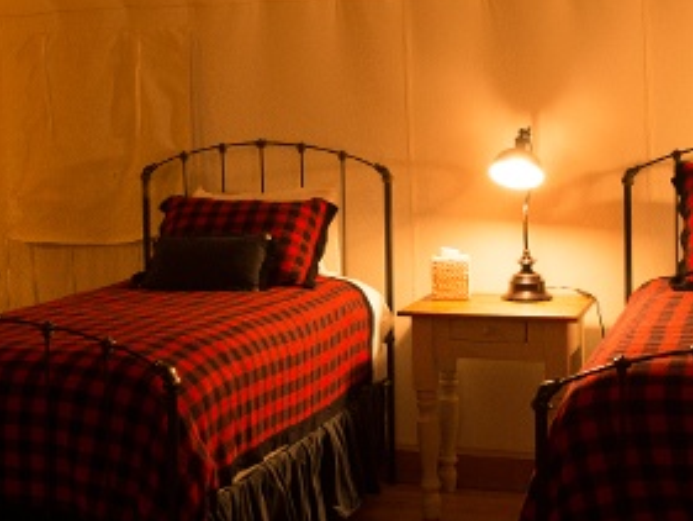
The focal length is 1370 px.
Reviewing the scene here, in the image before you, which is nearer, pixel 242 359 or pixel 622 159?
pixel 242 359

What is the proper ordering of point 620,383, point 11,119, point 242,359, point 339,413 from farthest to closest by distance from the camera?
point 11,119 → point 339,413 → point 242,359 → point 620,383

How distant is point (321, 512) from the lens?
12.4 ft

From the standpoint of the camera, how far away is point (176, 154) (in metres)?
4.94

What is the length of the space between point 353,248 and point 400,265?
0.58 feet

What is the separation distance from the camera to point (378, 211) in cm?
475

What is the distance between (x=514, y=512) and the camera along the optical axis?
14.1 feet

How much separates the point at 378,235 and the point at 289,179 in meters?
0.38

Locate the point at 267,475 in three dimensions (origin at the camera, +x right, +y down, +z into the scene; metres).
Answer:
(-0.20, 0.54, 3.43)

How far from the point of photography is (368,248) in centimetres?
477

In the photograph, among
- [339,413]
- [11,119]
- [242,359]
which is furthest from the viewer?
[11,119]

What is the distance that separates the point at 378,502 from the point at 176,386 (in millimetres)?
1718

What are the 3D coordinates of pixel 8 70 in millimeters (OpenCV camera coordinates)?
(-1283, -721, 5171)

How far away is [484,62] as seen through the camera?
4.59 metres

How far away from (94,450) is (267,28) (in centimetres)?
232

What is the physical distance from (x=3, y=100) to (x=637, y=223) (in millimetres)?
2402

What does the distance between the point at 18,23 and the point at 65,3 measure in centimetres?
22

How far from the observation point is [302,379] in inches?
147

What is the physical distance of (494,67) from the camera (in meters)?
4.58

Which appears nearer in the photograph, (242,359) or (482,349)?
(242,359)

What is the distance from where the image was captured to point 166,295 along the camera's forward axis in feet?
13.4

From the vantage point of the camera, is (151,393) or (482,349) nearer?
(151,393)

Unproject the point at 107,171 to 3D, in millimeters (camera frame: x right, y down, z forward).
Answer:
(-887, -329, 5060)
